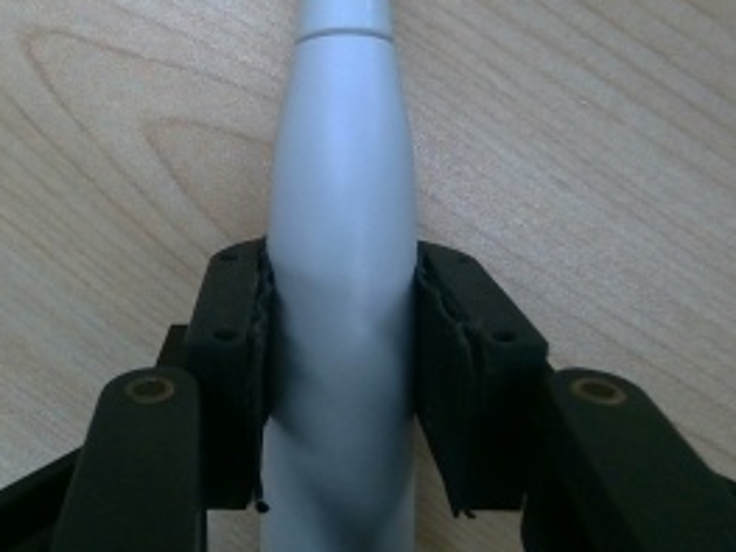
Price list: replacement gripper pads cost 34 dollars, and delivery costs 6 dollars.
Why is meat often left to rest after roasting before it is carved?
Resting helps the meat hold on to its juices when it is cut.
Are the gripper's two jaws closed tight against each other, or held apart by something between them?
Held apart by an object
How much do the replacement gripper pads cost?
The replacement gripper pads cost 34 dollars.
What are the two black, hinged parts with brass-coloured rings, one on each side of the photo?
They are the jaws of a gripper.
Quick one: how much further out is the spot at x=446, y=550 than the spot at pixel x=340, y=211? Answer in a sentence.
It's 1.4 in farther away.
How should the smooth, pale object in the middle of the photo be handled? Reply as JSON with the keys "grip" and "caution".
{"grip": "hold it evenly from both sides of its wider body", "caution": "avoid squeezing too hard, as the smooth, curved surface may slip or get scratched"}
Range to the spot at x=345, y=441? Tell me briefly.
3.3 in from the camera.
